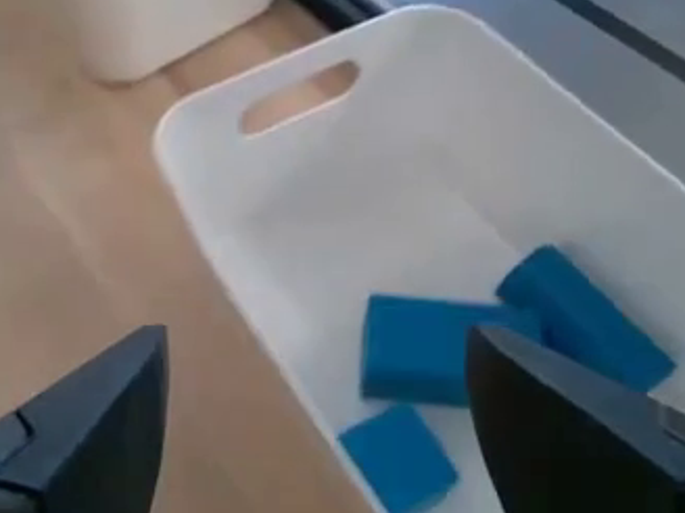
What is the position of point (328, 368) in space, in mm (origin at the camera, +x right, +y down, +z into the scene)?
(-6, 44, 273)

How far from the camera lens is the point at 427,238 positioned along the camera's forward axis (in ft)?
1.022

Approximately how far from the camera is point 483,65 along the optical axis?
27.6 centimetres

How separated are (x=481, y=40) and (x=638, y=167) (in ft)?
0.253

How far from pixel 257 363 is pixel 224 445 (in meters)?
0.035

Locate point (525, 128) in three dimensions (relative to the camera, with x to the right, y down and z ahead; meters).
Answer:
(0.070, -0.050, 0.274)

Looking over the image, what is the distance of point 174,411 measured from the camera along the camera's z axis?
10.17 inches

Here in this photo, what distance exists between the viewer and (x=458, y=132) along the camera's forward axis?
1.003ft

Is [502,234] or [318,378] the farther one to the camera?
[502,234]

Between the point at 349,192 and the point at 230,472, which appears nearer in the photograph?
the point at 230,472

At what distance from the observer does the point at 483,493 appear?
251mm

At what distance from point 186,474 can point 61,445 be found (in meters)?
0.194

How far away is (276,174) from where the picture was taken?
292mm

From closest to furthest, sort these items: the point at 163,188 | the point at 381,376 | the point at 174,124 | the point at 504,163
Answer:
the point at 174,124 → the point at 381,376 → the point at 504,163 → the point at 163,188

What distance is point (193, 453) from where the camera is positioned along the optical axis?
0.251m

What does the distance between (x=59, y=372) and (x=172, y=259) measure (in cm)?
6.8

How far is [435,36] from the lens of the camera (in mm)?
281

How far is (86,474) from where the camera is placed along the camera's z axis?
6.8 cm

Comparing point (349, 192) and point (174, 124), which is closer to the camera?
point (174, 124)

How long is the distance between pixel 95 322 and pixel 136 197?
6.8 cm

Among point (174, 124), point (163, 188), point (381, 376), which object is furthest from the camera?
point (163, 188)

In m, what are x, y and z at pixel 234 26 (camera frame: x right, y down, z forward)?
(-0.062, -0.133, 0.381)

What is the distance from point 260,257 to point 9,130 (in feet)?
0.498
